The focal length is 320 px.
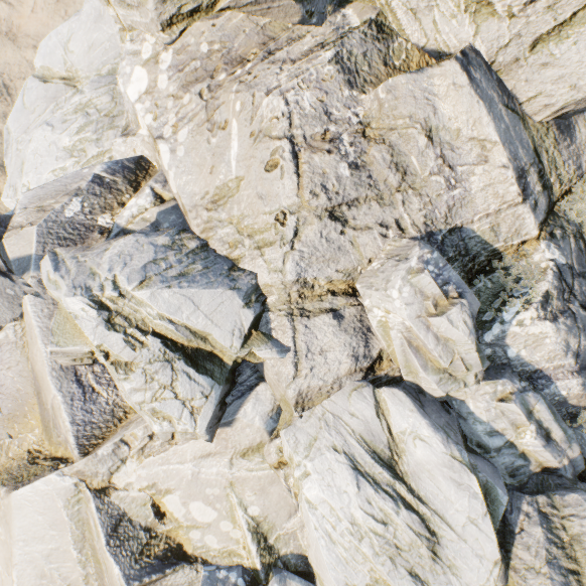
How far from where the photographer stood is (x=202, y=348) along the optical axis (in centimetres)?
900

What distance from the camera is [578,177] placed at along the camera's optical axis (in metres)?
9.56

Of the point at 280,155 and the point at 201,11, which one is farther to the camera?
the point at 201,11

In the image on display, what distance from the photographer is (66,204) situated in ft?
33.6

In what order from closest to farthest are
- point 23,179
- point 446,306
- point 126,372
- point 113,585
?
point 446,306 < point 126,372 < point 113,585 < point 23,179

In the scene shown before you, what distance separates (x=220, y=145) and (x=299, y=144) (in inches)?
94.1

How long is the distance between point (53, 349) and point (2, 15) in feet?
106

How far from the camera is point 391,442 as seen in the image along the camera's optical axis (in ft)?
28.1

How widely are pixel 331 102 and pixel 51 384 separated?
11.3 meters

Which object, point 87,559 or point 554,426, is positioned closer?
point 554,426

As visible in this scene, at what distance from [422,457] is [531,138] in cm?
955

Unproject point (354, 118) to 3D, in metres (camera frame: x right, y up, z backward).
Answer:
(1.74, 4.85, -8.94)

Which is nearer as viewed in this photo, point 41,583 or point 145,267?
point 145,267

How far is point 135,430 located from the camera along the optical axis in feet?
30.9

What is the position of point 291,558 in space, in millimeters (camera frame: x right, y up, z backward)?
(-25, -7764, -9376)

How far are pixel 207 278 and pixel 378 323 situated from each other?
4.75 m

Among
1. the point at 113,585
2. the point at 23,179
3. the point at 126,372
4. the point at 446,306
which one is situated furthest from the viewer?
the point at 23,179

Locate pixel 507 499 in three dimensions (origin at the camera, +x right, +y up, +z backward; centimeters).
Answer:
(584, -561, -849)

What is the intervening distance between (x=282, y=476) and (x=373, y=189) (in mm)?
8606

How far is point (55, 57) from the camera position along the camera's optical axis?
15923 mm

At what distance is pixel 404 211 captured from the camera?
901cm

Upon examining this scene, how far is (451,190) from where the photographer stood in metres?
8.92

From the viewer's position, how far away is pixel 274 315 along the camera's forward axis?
9.04 m
